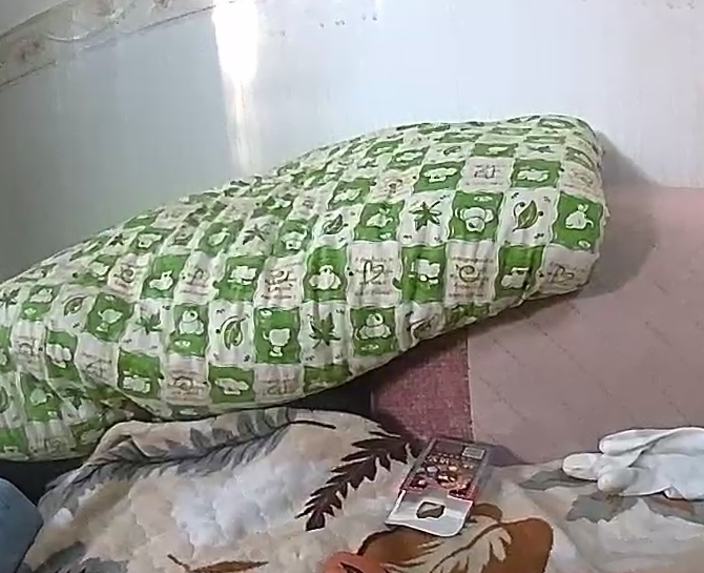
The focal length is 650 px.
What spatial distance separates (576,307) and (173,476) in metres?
0.378

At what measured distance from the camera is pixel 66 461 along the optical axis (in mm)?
546

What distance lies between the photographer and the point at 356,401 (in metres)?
0.590

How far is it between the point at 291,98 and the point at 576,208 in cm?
51.8

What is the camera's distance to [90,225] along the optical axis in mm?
1031

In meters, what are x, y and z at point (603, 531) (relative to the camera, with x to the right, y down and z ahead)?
(0.183, 0.175, 0.418)

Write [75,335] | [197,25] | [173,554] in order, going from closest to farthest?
1. [173,554]
2. [75,335]
3. [197,25]

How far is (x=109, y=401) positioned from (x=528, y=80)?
2.006 ft

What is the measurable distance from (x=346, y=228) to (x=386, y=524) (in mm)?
234

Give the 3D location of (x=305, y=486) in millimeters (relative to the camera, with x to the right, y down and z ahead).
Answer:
(-40, 160, 506)

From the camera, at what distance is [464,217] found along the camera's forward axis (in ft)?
1.613

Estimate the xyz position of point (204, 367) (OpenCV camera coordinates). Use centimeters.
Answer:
(-11.9, 6.1, 50.8)

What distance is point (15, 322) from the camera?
529 millimetres

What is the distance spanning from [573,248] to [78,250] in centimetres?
46.5

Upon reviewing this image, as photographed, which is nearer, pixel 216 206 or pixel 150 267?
pixel 150 267

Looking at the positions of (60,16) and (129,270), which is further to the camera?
(60,16)

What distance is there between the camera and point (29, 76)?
0.992 m

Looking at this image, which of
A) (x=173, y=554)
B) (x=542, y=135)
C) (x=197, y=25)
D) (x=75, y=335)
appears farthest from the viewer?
(x=197, y=25)

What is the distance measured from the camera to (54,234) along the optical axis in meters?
1.060

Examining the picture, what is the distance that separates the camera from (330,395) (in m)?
0.583

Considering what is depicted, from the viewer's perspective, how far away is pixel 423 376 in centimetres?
56.7

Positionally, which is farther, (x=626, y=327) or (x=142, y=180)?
(x=142, y=180)

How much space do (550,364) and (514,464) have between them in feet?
0.310
